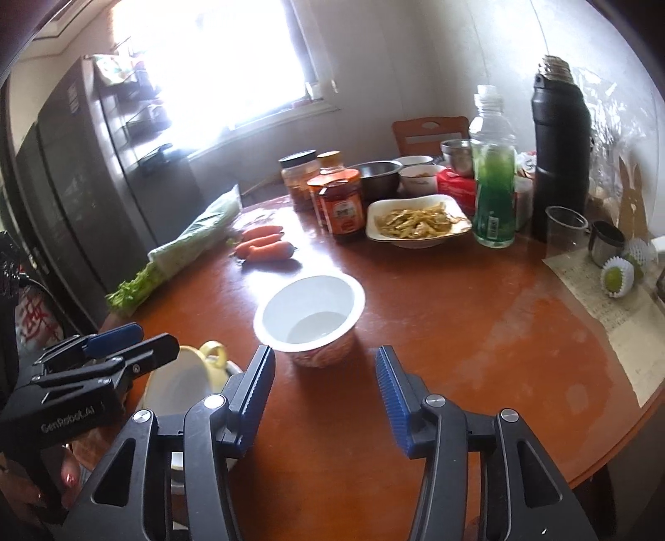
The spot at (x=248, y=133) is at a depth of 1.22 meters.
The estimated depth of the white cup seen at (x=310, y=314) from the camera is 0.30 meters.
In this image, the depth of the yellow bowl seen at (x=179, y=383) is roughly 0.21 meters.
From the viewpoint of this photo, the spot at (x=507, y=272) is 0.28 meters away.
As far as I can tell, the spot at (x=452, y=91) is 0.95 meters from the camera.
Of the spot at (x=319, y=459) and the spot at (x=240, y=416), the camera is closer to the spot at (x=240, y=416).
Going straight from the white cup seen at (x=310, y=314) to the yellow bowl seen at (x=179, y=383) covers 0.17 meters.
